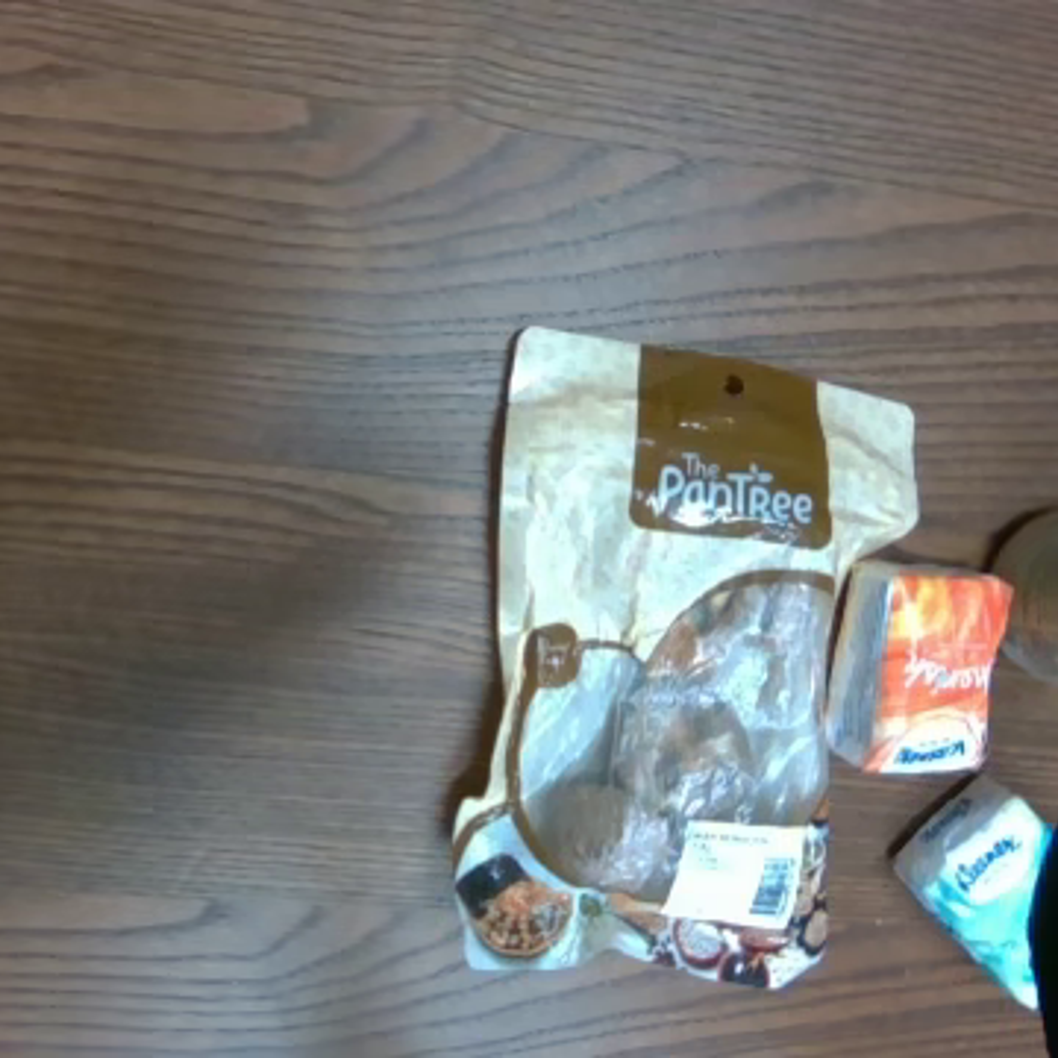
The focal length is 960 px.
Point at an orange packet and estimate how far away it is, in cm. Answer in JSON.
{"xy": [927, 615], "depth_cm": 33.3}
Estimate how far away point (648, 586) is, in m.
0.327
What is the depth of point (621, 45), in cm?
32.4
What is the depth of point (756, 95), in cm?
33.2
